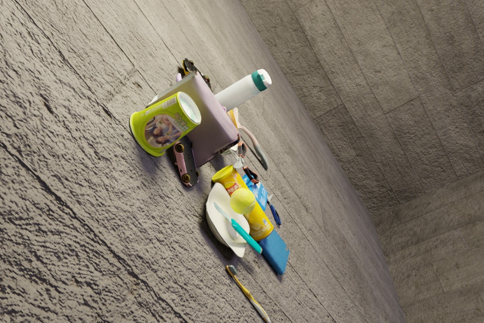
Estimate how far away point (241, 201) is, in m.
0.998
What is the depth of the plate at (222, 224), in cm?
100.4
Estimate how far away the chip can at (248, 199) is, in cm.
111.3
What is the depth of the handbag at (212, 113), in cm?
100.0
